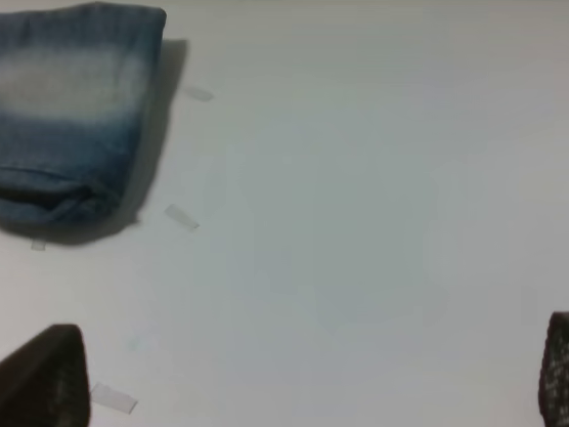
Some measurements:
sensor-to-point (508, 282) distance - 0.424 m
point (497, 240) camera depth - 0.448 m
point (297, 349) camera range - 0.396 m
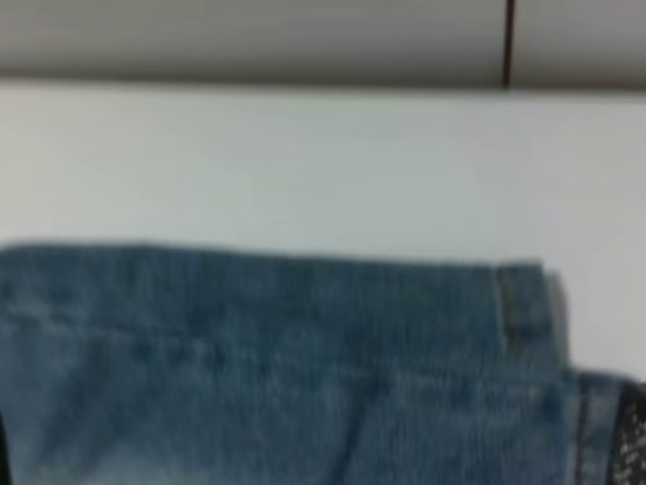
sensor-to-point (435, 461) distance - 0.270 m
point (518, 140) camera depth - 0.312 m
point (628, 43) camera range - 0.311 m
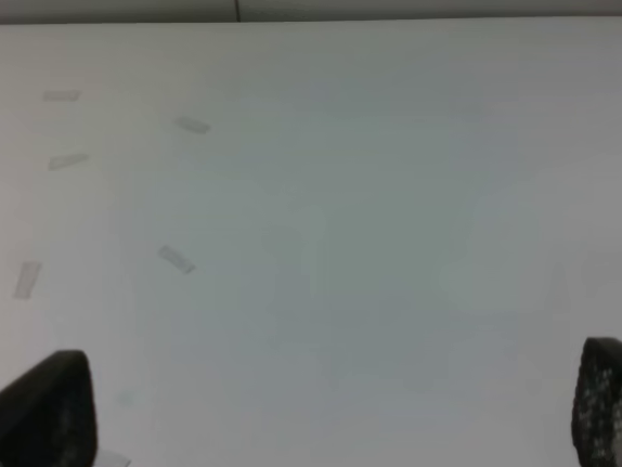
sensor-to-point (617, 245) distance - 0.461 m
point (142, 127) camera depth - 0.557 m
point (242, 74) camera range - 0.606 m
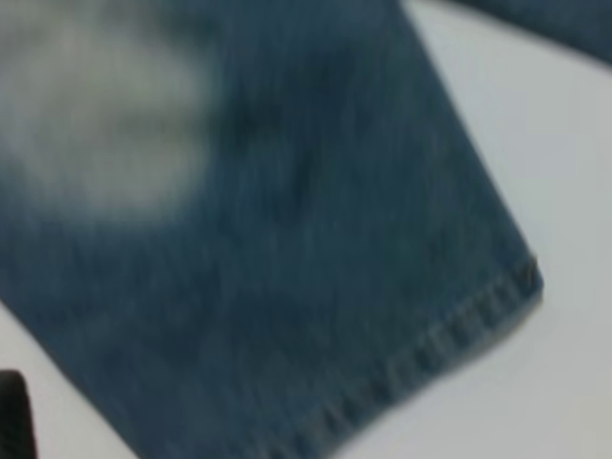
sensor-to-point (3, 272) distance - 0.333 m
point (171, 242) camera depth - 0.347 m
point (373, 216) camera range - 0.366 m
